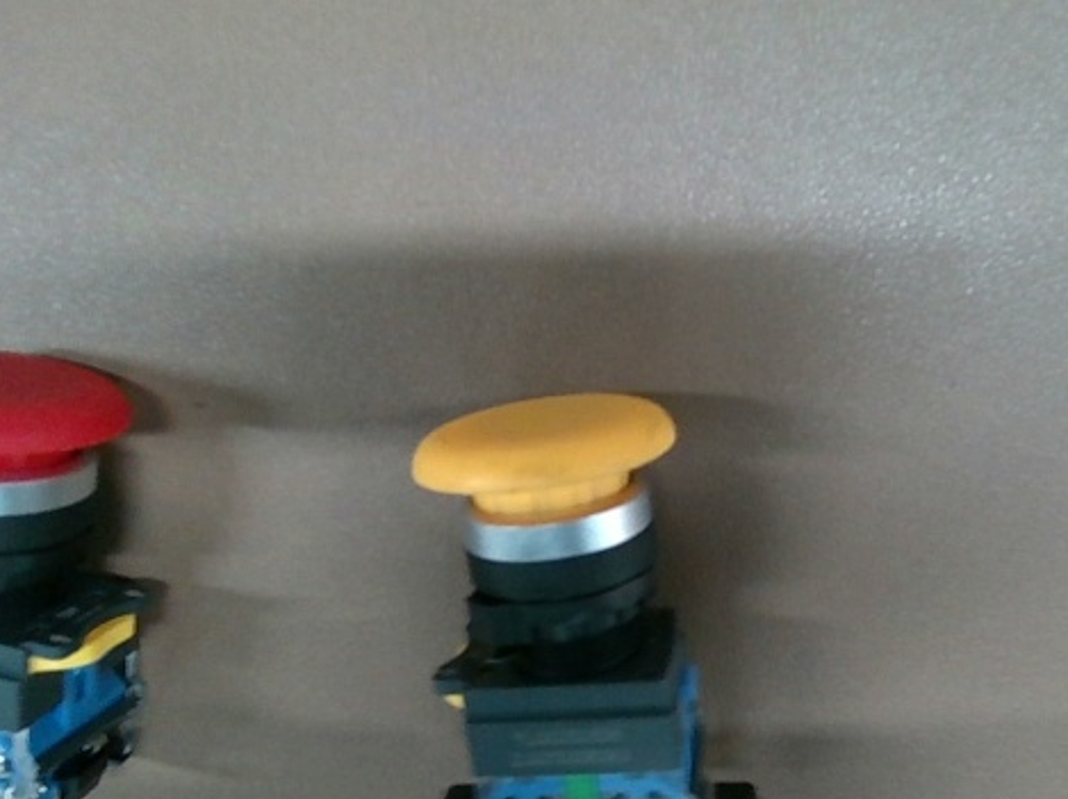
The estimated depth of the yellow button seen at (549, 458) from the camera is 0.13 m.
